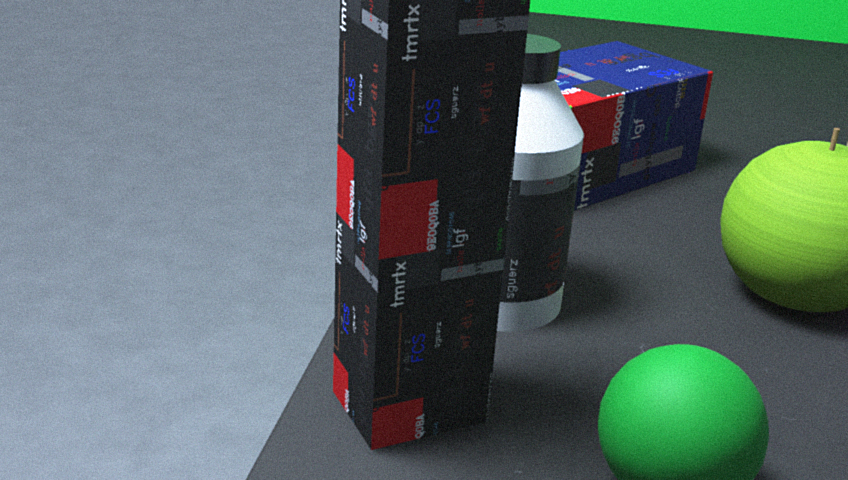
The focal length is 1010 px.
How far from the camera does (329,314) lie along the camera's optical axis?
1.856m

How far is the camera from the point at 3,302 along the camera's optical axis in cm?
183.1

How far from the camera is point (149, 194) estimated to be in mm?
2282

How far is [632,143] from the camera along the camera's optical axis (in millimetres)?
584

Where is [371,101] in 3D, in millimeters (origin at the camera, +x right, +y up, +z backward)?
(-17, 44, -321)

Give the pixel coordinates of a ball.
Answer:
(683, 418)

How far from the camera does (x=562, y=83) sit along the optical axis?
22.45 inches

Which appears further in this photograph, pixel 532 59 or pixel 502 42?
pixel 532 59

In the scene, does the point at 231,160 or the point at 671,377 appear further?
the point at 231,160

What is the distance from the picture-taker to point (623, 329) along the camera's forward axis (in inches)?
18.10

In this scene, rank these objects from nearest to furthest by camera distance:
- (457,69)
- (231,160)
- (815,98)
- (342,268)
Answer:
1. (457,69)
2. (342,268)
3. (815,98)
4. (231,160)

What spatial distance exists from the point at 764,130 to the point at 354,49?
0.468 m

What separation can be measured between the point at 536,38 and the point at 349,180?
127 mm

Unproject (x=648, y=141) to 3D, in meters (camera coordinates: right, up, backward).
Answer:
(0.132, 0.058, -0.593)

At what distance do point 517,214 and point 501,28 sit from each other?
12.3cm

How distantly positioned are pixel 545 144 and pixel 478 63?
103 millimetres

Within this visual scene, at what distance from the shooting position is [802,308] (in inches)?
18.39

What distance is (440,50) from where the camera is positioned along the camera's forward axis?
0.312m
